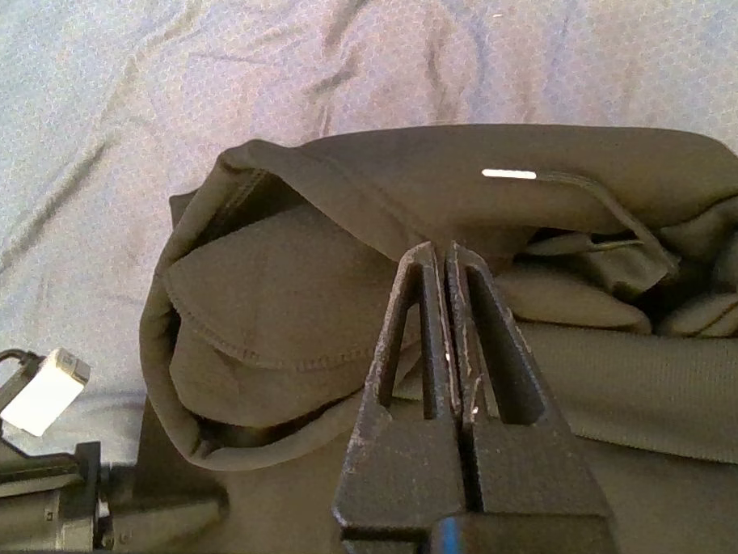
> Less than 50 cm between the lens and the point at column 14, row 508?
Yes.
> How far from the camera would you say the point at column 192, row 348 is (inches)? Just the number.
11.1
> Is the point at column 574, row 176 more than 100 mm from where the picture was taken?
Yes.
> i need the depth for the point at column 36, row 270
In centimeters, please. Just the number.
44.1
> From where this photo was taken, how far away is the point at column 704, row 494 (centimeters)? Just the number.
22.8
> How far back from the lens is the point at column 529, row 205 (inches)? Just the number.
8.4
